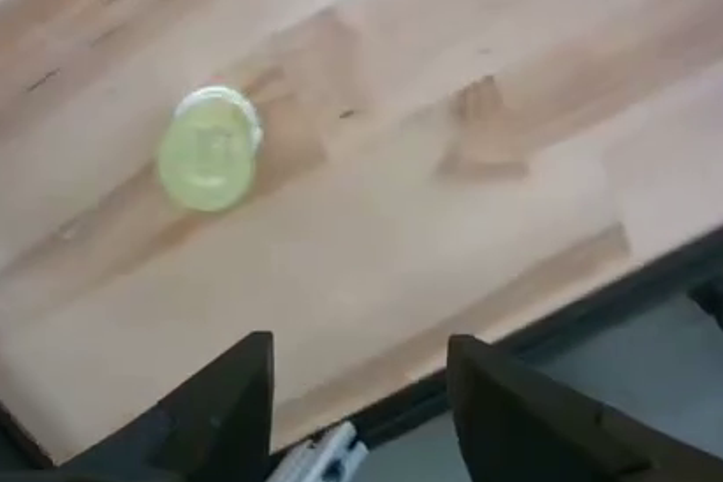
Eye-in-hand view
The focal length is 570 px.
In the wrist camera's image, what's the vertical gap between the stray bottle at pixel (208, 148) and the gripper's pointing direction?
Nudge it 2.4 centimetres up.
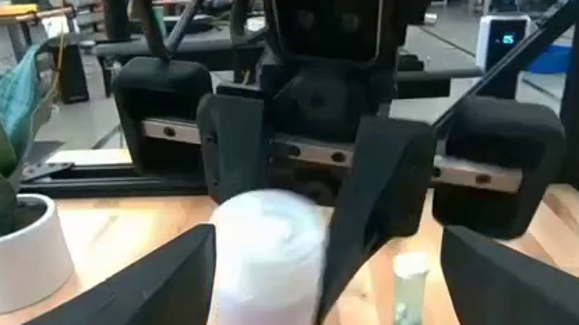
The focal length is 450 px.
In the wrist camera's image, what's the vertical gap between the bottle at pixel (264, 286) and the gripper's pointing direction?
Nudge it 1.2 centimetres down.
